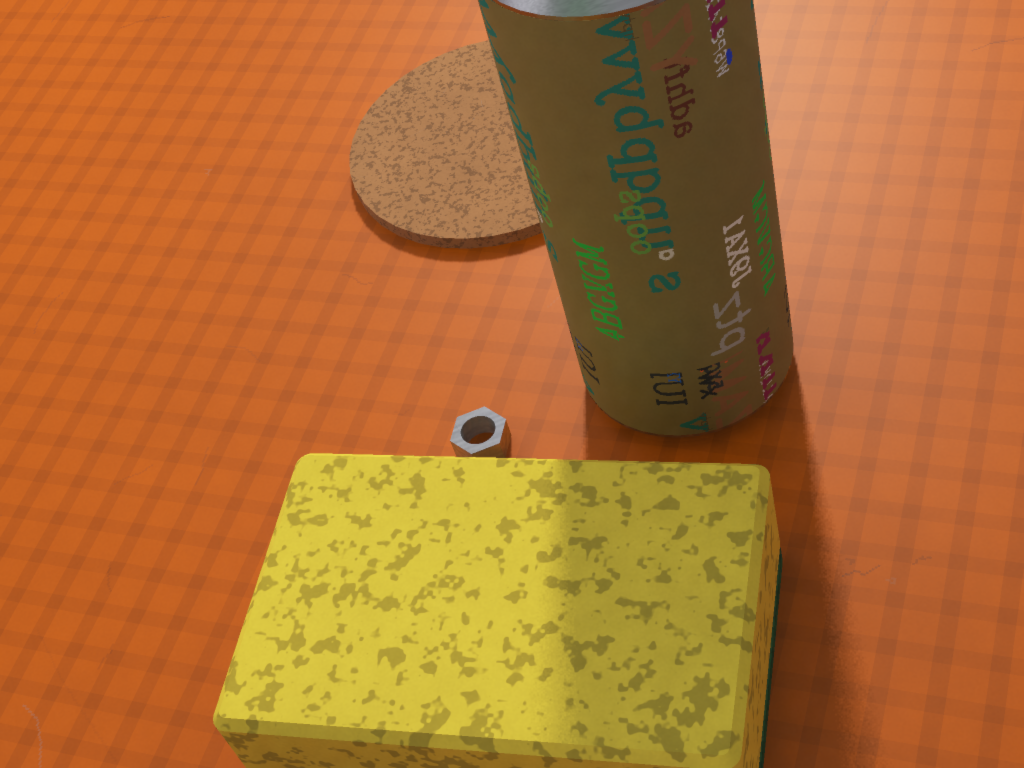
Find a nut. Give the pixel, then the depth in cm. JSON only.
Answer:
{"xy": [479, 426], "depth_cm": 39.8}

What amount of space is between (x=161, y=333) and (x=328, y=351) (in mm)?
53

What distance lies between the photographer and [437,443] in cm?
40.1

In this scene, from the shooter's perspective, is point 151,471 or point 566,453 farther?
point 151,471

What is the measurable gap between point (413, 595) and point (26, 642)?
0.381 ft

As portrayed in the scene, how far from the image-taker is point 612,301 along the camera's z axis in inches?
13.68

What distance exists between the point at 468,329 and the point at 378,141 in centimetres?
8.2

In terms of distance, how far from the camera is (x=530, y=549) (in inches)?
13.02

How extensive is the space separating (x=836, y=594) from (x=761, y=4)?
211 mm

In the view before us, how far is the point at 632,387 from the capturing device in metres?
0.370

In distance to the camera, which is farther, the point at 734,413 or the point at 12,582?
the point at 12,582

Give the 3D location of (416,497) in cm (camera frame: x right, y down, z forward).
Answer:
(-2.1, 2.5, 34.6)

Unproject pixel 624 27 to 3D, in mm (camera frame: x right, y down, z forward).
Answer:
(20, -65, 288)

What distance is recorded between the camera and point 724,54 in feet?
0.995

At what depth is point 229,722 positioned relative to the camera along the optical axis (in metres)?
0.320

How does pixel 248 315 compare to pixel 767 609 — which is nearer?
pixel 767 609

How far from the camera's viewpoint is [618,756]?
298mm

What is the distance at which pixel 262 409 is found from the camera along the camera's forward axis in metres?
0.421
